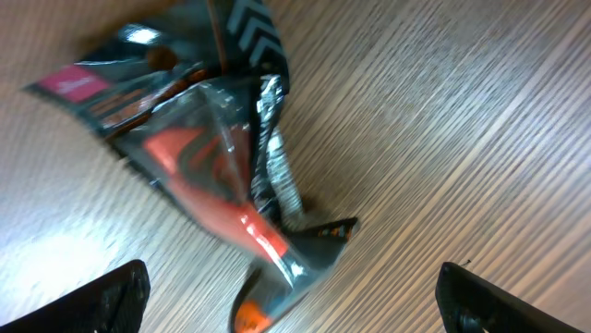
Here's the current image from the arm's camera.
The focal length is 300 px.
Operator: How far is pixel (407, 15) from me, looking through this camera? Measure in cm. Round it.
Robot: 12
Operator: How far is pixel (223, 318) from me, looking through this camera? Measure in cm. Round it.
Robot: 17
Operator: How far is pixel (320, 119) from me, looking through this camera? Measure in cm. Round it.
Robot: 13
